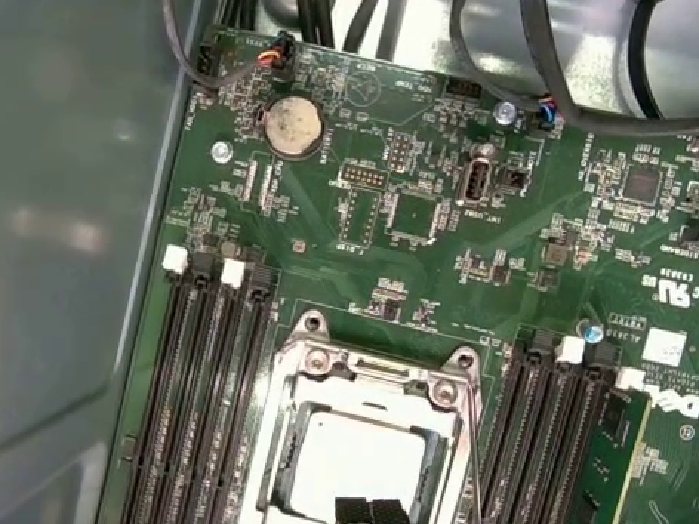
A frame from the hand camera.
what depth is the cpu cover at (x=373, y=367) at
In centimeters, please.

20.6 centimeters

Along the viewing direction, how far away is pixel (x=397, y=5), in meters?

0.222 meters

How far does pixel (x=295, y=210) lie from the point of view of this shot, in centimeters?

21.1 centimeters

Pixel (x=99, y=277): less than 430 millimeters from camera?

Yes

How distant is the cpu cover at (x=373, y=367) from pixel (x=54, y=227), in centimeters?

11.3 centimeters

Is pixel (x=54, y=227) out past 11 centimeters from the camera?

Yes

